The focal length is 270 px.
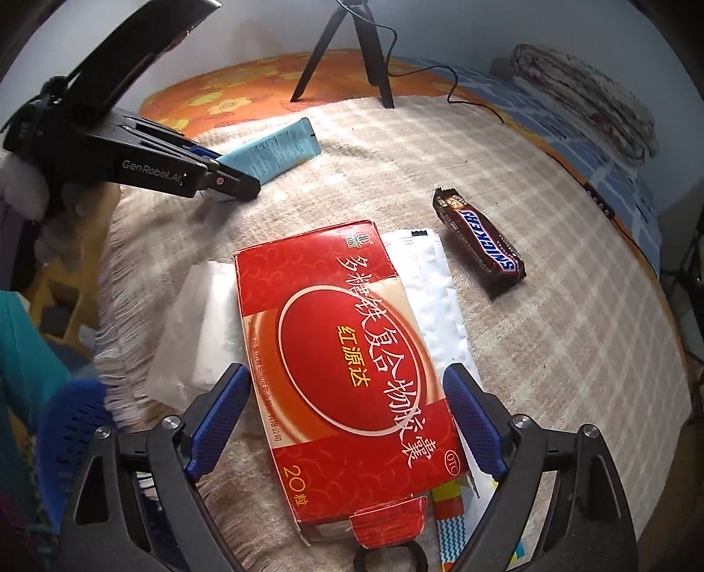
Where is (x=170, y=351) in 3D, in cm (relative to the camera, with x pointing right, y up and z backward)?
(-9.9, -3.3, -12.6)

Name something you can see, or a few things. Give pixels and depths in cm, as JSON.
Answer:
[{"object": "white tissue", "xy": [198, 335], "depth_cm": 13.3}, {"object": "white pouch", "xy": [436, 291], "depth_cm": 14.0}]

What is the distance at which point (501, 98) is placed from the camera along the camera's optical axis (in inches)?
20.76

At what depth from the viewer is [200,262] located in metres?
0.155

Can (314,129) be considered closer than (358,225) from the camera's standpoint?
No

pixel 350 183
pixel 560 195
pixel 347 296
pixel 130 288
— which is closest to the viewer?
pixel 347 296

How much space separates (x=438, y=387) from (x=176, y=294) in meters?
0.153

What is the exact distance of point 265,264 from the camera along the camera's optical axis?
0.403ft

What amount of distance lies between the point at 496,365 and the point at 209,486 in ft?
0.550

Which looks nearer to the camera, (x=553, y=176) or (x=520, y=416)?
(x=520, y=416)

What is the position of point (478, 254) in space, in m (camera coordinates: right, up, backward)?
(0.083, 0.024, -0.154)

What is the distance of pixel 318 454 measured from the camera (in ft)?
0.292

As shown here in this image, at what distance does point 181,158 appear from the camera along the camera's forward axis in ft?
0.331

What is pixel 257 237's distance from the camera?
165mm

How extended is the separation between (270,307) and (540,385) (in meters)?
0.162

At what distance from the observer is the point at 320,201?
0.183 meters

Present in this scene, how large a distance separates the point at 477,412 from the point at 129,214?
0.917 ft

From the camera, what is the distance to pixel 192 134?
254 mm
